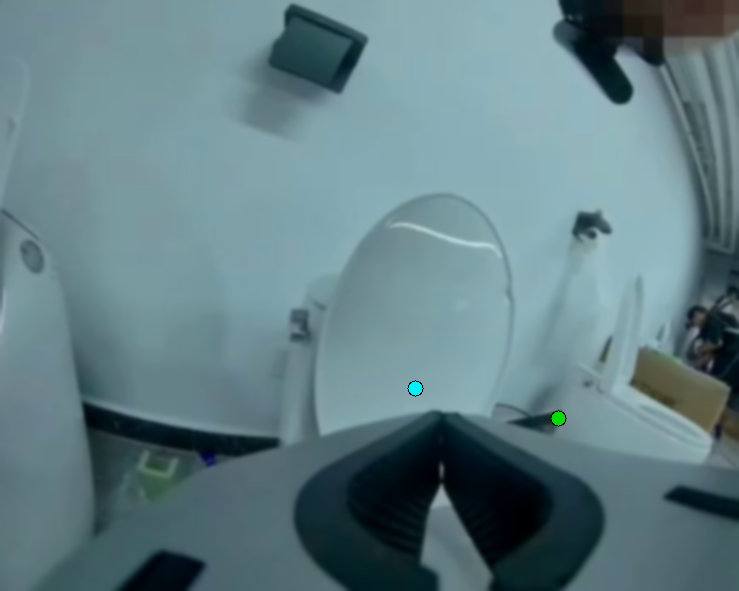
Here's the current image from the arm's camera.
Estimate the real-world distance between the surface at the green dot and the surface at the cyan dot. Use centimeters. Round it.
Approx. 133 cm.

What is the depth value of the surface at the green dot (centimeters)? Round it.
Approx. 110 cm.

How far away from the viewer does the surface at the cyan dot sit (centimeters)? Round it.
Approx. 39 cm.

